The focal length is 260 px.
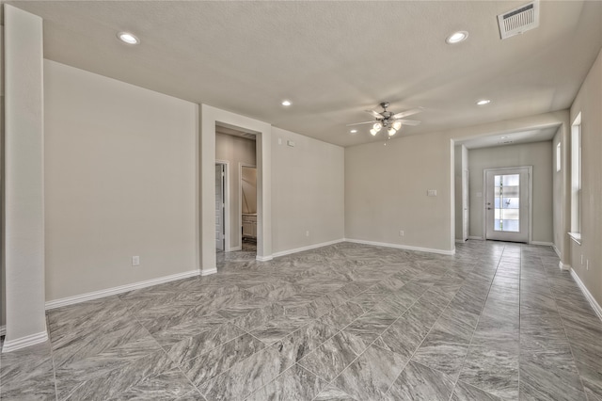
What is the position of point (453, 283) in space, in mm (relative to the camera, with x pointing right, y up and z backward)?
(2189, -1192, -3750)

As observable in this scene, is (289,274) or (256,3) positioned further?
(289,274)

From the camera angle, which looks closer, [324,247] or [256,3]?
[256,3]

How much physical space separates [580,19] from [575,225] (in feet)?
10.8

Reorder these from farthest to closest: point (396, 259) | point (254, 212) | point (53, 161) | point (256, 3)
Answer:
point (254, 212), point (396, 259), point (53, 161), point (256, 3)

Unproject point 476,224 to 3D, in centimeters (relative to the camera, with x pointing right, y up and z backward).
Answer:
(524, -72, -782)

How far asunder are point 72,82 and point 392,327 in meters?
4.44

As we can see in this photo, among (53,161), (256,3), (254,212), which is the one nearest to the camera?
(256,3)

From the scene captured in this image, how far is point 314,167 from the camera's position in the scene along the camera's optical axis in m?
6.57

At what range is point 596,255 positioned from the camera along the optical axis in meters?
2.85

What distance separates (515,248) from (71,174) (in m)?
8.56

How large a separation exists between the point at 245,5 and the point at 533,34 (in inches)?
103

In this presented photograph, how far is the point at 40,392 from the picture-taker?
169 cm

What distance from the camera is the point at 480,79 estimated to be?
3.32 meters

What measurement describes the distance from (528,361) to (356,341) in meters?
1.27

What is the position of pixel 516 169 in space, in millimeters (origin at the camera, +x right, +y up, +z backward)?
(5925, 839, -7188)

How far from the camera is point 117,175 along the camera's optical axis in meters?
3.39

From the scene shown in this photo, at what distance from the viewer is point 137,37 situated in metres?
2.49

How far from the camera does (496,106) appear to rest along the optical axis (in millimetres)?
4301

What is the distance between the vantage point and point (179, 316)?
9.04 feet

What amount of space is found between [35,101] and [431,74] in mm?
4072

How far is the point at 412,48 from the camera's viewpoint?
8.70ft

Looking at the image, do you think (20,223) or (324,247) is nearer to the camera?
(20,223)
